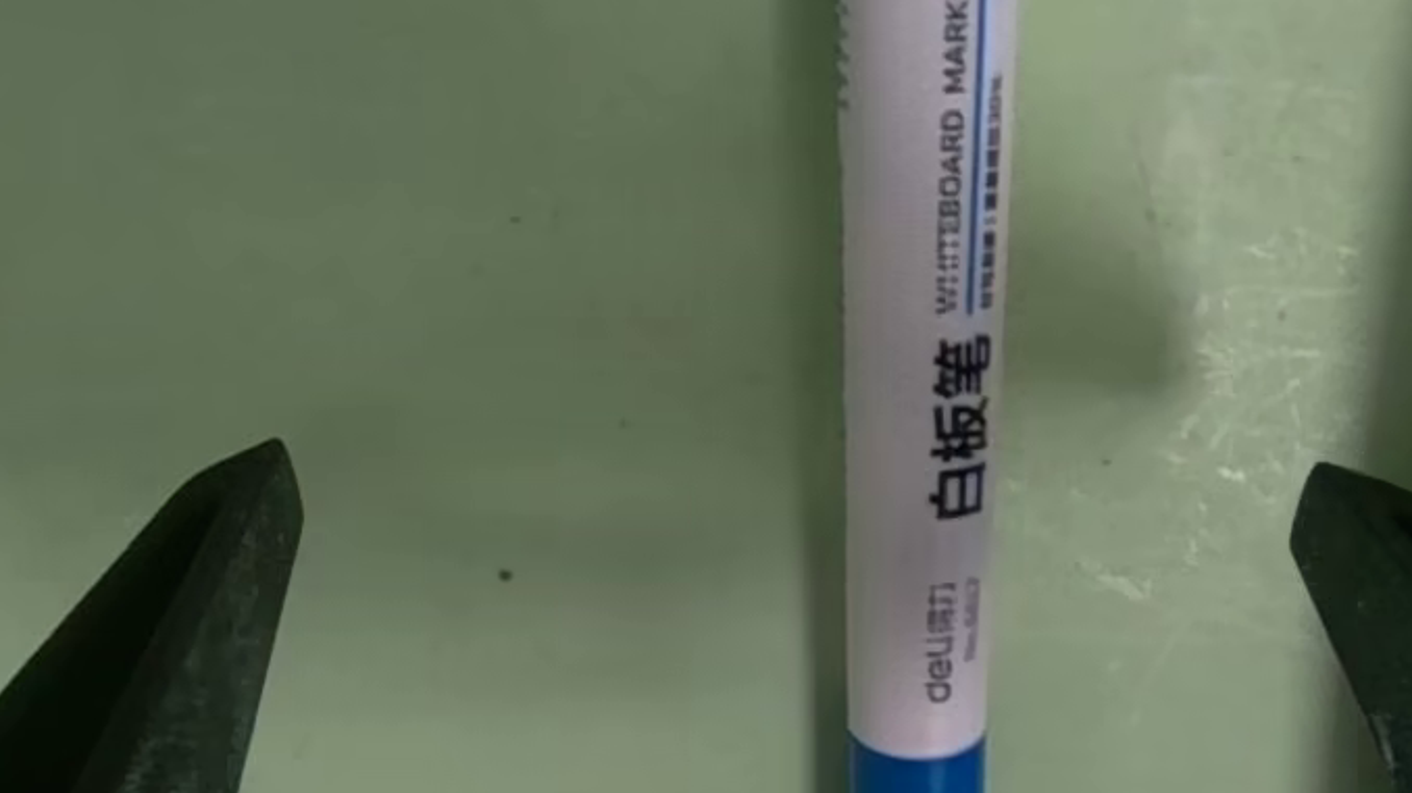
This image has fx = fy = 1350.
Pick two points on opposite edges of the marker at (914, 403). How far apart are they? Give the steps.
Actual span: about 1.5 cm
Edges: (846, 403), (1004, 403)
Span in pixels = 1004 - 846 = 158 px
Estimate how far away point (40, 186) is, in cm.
13.5
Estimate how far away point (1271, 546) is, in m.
0.152
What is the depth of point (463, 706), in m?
0.160
